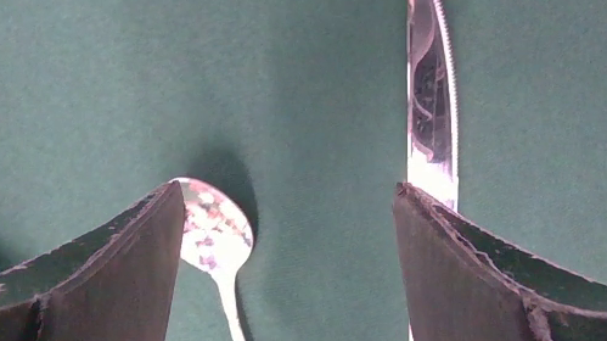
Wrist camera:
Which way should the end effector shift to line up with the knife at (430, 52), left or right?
Right, judging by the image.
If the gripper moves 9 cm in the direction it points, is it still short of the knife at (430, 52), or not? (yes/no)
No.
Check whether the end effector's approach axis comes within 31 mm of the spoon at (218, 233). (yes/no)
No.
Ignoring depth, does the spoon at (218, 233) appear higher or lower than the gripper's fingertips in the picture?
The spoon at (218, 233) is lower in the picture.
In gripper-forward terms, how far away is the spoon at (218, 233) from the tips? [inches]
I'd say 0.6 in.
